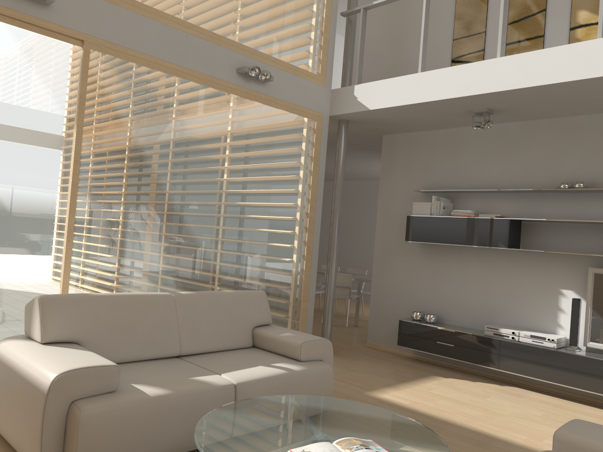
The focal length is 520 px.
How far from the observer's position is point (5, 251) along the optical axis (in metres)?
3.63

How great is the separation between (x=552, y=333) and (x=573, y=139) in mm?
1904

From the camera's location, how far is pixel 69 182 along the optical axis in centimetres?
391

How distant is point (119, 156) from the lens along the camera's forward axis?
416cm

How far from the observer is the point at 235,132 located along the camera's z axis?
4972 millimetres

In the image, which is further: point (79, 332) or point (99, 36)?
point (99, 36)

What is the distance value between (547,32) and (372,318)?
377 cm

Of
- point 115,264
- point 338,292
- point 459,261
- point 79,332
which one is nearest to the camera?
point 79,332

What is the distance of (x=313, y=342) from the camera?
3763 millimetres

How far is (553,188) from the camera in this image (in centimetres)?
519

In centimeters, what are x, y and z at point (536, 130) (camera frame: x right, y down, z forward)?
(241, -98, 535)

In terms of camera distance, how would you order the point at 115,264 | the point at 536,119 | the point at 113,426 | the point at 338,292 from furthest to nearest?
the point at 338,292 > the point at 536,119 > the point at 115,264 > the point at 113,426

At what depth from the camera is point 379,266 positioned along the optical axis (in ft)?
21.7

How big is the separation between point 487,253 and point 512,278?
1.21 feet

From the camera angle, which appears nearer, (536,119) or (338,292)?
(536,119)

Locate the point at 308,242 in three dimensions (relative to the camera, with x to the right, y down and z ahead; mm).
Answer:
(74, 184, 5739)

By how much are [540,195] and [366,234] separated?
6358 millimetres

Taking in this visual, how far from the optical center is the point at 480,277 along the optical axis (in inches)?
223

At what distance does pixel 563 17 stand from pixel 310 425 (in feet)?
15.8

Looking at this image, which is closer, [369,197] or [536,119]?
[536,119]

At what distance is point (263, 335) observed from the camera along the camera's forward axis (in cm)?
395

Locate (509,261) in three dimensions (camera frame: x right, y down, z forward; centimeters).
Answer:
(217, 37, 545)

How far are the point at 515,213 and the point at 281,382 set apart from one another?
3.36 m
